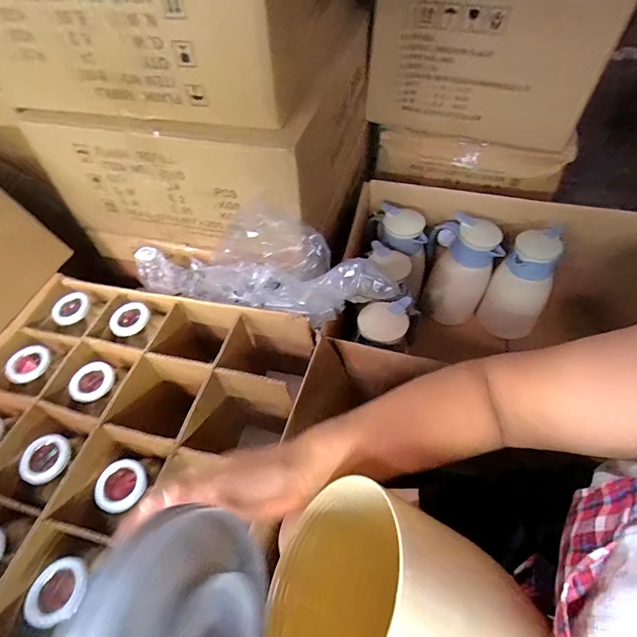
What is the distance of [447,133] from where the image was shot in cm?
97.3

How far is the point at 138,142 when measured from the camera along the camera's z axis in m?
0.581

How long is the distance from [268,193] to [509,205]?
0.571 meters

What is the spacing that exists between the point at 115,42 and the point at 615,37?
1005 mm

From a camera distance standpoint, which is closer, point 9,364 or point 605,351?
point 605,351

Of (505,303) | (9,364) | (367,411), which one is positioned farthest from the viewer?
(505,303)

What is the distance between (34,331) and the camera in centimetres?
62.6

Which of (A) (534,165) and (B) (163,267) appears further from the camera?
(A) (534,165)

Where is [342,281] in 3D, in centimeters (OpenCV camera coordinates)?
(3.6, -5.7, 60.9)

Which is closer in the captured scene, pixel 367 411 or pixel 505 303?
pixel 367 411

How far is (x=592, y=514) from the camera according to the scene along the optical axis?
27.3cm

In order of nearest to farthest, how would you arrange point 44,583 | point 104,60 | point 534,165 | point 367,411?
1. point 367,411
2. point 44,583
3. point 104,60
4. point 534,165

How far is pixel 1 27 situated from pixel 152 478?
622 millimetres

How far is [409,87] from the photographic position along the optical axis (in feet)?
3.038

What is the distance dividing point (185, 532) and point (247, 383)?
0.320 meters

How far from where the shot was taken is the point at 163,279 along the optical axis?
2.319ft

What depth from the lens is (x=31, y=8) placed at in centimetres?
49.1

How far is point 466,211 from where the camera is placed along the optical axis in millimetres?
927

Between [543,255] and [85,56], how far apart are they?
33.52 inches

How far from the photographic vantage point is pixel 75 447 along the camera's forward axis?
549 millimetres

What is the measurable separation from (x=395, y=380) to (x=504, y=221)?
516 millimetres

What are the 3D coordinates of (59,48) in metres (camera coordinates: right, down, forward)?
(-0.341, -0.356, 0.526)

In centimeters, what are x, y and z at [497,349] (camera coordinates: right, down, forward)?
(45.7, 7.8, 101.6)
